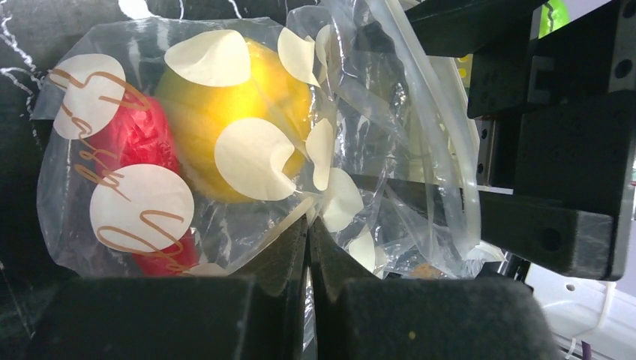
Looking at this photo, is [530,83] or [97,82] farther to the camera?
[530,83]

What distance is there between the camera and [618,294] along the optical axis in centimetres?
30.8

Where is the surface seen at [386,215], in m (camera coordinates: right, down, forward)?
(0.033, 0.015, 0.146)

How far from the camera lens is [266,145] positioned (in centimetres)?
11.3

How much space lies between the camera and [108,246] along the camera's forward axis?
108 millimetres

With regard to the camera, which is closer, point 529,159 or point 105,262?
point 105,262

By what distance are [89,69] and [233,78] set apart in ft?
0.151

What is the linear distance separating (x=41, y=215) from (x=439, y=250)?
0.506 ft

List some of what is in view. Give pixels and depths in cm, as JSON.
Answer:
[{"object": "yellow fruit", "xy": [187, 120], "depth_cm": 10.8}]

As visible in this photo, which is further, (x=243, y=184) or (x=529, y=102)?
(x=529, y=102)

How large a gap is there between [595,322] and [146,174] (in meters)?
0.397

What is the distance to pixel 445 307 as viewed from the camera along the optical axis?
0.031 meters

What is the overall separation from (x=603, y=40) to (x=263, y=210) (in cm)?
14.0

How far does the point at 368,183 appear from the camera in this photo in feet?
0.477

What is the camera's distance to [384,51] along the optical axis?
14.1 cm

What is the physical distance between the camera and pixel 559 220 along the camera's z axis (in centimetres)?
10.4

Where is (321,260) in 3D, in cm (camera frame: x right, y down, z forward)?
(0.3, 2.1, 8.9)

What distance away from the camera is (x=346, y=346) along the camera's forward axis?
1.28 inches
